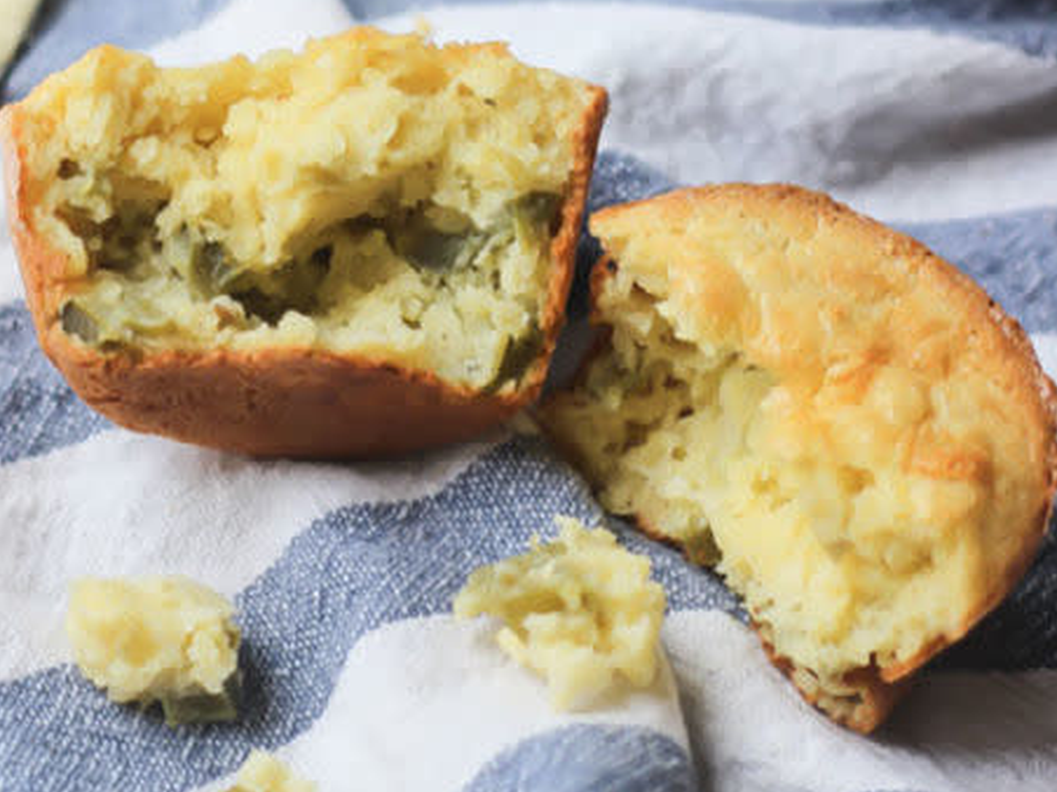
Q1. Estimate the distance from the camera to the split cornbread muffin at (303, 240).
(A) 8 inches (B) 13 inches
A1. (B)

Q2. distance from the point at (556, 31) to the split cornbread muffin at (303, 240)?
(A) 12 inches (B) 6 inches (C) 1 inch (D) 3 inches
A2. (D)

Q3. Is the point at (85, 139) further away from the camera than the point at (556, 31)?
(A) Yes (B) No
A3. (B)

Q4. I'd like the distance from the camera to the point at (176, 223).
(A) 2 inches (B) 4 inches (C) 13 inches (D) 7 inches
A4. (C)

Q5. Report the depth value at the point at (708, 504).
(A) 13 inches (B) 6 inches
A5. (A)

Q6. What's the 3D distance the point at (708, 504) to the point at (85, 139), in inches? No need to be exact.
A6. 3 inches

